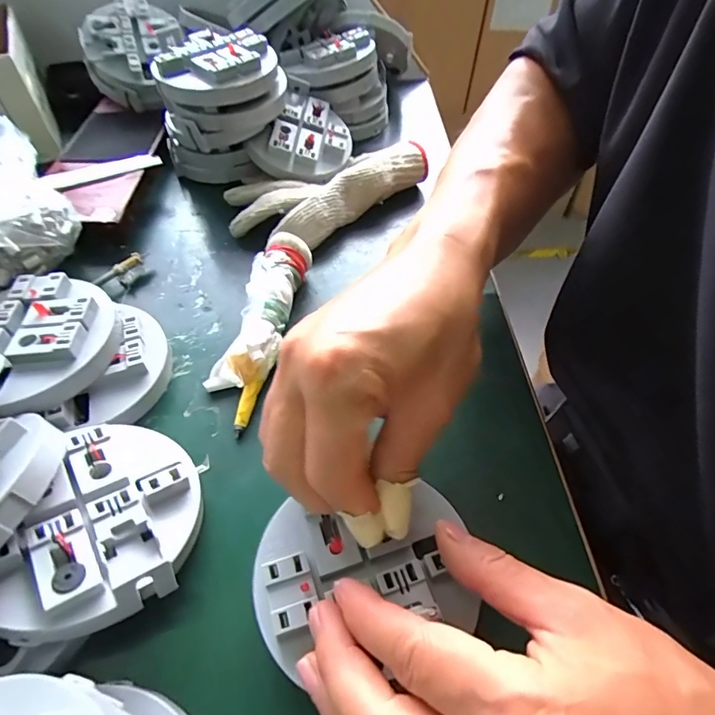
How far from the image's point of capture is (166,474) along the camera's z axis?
0.229m

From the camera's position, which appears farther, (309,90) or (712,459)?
(309,90)

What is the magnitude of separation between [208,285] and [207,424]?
126 mm

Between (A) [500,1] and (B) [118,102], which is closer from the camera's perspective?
(B) [118,102]

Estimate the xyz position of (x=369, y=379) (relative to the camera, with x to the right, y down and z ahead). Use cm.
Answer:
(0.4, 0.9, 17.5)

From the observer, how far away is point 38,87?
17.97 inches

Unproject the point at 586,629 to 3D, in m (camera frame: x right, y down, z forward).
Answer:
(0.082, 0.097, 0.162)

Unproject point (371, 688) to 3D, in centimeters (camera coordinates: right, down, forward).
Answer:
(0.5, 11.3, 15.5)

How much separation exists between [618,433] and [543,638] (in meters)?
0.145

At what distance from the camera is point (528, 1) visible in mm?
1227

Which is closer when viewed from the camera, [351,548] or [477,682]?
[477,682]

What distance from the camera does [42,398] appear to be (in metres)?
0.251

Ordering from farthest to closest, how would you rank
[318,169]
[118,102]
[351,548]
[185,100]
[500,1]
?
[500,1]
[118,102]
[318,169]
[185,100]
[351,548]

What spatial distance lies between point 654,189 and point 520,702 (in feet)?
0.728

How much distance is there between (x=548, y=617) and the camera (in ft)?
0.553

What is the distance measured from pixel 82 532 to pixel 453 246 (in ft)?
0.693

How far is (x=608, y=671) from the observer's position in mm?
145

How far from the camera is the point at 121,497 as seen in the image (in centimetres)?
21.6

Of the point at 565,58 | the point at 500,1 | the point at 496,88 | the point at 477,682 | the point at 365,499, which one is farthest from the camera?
the point at 500,1

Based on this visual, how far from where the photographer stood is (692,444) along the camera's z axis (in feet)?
0.806

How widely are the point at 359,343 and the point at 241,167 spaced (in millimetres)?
329

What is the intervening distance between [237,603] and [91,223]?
307mm

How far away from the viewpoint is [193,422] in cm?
27.8
